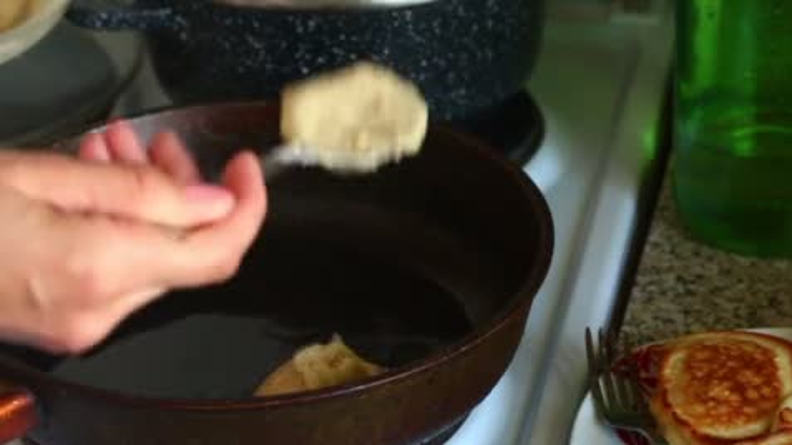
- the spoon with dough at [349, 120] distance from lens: 98.4 centimetres
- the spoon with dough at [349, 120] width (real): 4.6 centimetres
